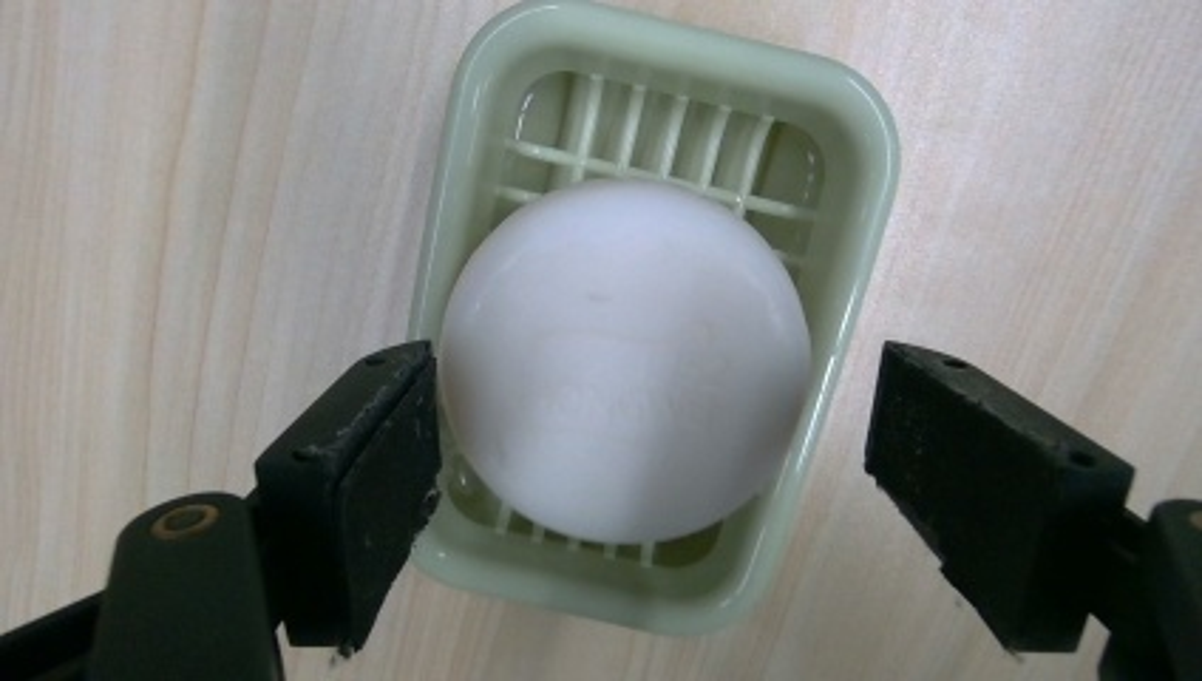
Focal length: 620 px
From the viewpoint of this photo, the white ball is 10.2cm away.
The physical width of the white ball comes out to 6.2cm.
